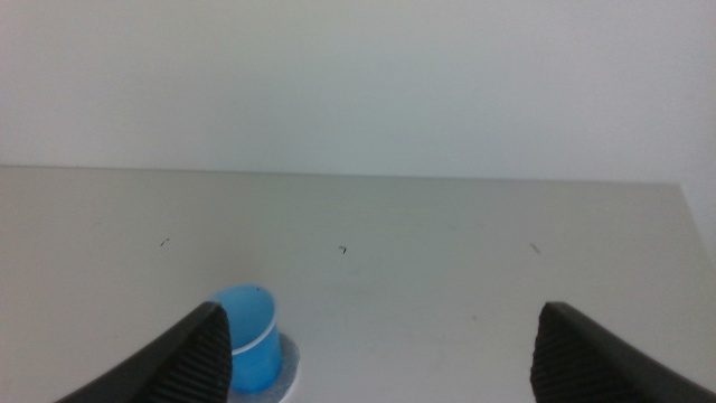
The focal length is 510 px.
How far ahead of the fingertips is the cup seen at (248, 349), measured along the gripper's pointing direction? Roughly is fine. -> 23 cm
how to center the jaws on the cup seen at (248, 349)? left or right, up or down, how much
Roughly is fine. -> left: 9 cm, down: 18 cm
